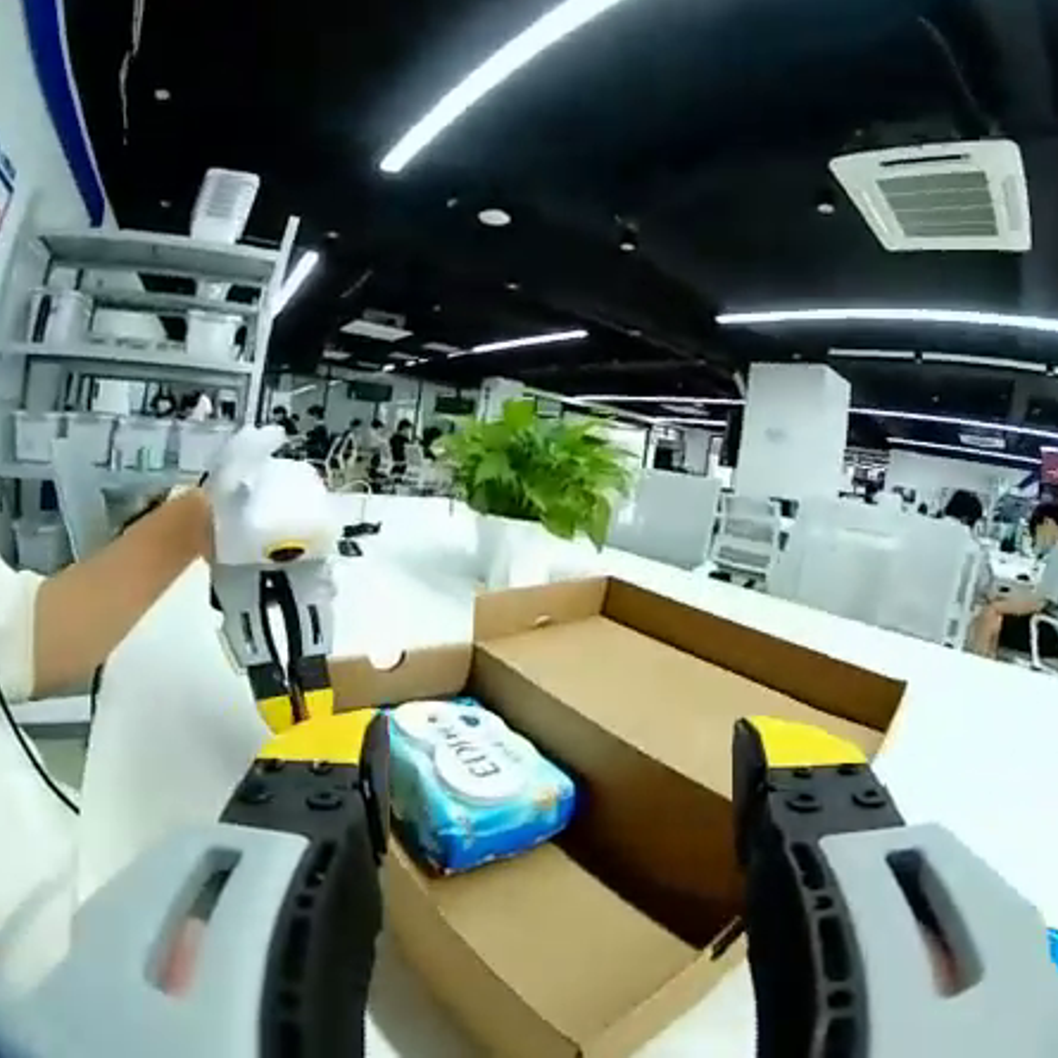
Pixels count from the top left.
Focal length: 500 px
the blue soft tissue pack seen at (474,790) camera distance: 239 mm
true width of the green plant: 175 mm
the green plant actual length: 336 mm
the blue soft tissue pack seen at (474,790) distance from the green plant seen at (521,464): 638 mm
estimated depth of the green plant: 840 mm
